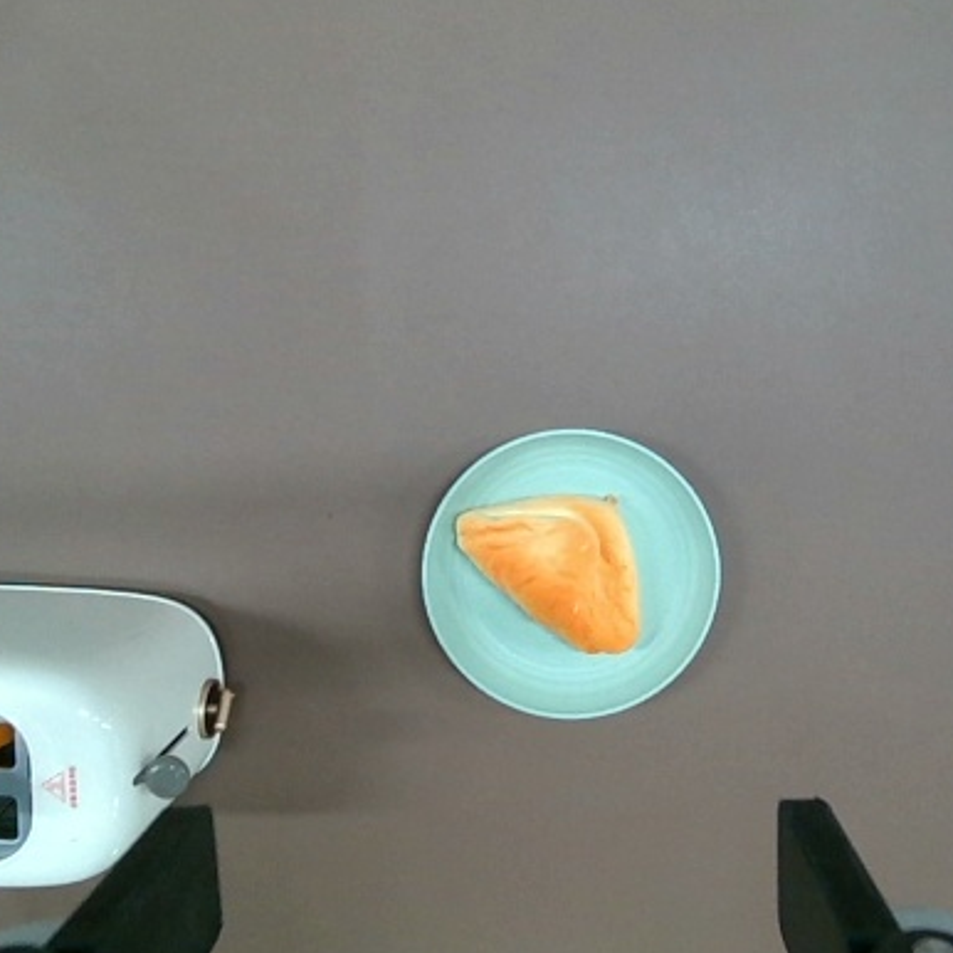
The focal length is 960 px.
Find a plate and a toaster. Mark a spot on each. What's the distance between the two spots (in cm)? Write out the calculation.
Plate: at (682, 578), depth ≈ 65.1 cm
Toaster: at (1, 692), depth ≈ 50.4 cm
Offset across the image ≈ 38.4 cm
Depth offset = 65.1 − 50.4 = 14.7 cm
Distance = √(offset across the image² + depth offset²) = √(38.4² + 14.7²) = 41.1 cm
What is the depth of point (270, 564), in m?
0.656
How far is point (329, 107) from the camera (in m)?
0.617
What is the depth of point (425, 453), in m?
0.648
